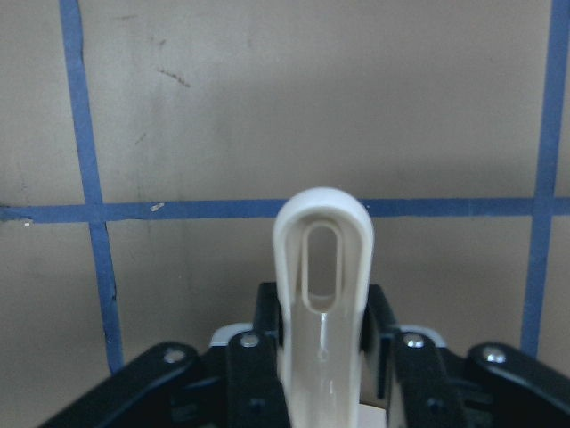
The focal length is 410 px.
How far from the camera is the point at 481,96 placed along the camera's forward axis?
0.653 ft

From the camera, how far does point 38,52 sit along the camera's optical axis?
0.686 feet

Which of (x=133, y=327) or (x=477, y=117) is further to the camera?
(x=133, y=327)

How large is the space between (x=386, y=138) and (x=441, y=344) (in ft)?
0.39

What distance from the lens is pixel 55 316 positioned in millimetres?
234

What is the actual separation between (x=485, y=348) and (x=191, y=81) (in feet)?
0.57

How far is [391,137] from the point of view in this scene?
205 mm

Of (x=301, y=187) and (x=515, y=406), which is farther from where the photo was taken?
(x=301, y=187)

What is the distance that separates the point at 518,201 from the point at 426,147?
54 millimetres

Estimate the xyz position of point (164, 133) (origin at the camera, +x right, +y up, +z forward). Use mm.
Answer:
(-64, 41, 212)

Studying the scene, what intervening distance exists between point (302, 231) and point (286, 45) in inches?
4.12

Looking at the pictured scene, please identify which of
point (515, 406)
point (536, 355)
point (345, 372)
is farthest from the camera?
point (536, 355)

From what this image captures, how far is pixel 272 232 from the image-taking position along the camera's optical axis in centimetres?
21.8

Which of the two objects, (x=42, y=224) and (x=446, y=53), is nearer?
(x=446, y=53)

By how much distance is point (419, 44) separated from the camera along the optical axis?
0.20 meters

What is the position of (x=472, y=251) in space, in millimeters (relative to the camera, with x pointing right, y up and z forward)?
(94, -20, 212)

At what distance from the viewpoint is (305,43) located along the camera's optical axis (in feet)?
0.66

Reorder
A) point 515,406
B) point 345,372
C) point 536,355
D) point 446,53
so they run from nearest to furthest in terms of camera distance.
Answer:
point 515,406 → point 345,372 → point 446,53 → point 536,355

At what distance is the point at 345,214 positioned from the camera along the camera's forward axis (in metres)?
0.13

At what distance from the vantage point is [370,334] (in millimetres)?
132

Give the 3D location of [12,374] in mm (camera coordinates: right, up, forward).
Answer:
(-164, -96, 243)

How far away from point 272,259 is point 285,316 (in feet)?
0.28

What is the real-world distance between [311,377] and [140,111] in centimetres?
15.2
